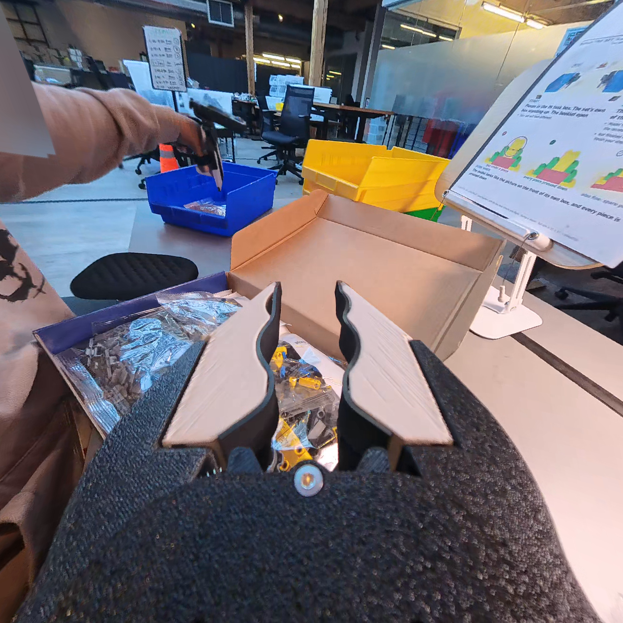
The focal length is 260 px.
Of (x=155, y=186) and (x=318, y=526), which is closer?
(x=318, y=526)

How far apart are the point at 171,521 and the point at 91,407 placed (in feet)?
0.787

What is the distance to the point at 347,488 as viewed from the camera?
0.165 feet

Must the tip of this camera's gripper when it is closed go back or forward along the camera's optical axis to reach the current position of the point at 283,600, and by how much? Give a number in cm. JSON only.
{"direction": "back", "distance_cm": 11.5}

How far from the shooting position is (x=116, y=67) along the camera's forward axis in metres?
4.811

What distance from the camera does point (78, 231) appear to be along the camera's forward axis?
2.024m

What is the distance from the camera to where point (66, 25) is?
4.555 meters

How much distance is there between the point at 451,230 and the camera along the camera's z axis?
1.342 feet

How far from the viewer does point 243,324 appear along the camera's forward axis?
0.101 m

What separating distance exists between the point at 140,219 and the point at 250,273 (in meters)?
0.456

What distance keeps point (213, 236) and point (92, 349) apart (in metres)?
0.420

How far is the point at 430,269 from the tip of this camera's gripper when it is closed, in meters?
0.304

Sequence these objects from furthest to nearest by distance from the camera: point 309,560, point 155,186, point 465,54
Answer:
point 465,54
point 155,186
point 309,560

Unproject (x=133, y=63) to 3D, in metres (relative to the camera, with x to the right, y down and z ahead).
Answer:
(-1.462, -2.041, 2.147)

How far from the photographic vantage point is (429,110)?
4350mm

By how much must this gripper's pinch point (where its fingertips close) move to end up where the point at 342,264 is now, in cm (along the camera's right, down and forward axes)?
(4.9, -5.9, 26.0)

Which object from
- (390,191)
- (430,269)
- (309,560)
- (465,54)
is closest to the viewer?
(309,560)

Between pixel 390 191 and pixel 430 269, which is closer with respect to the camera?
pixel 430 269

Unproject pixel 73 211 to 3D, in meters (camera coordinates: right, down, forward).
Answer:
(-2.098, -0.878, 2.301)

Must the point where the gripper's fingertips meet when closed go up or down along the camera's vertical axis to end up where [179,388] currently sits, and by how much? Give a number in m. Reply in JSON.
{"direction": "down", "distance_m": 0.037}

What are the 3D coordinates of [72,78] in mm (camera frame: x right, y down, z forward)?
(-3681, -3601, 4032)

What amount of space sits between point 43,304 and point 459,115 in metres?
5.360

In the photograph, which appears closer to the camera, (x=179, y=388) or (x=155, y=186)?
(x=179, y=388)

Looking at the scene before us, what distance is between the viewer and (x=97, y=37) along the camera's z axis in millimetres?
4707

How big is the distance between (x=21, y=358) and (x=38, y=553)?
0.521 feet

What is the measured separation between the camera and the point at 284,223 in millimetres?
455

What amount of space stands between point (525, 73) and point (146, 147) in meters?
0.675
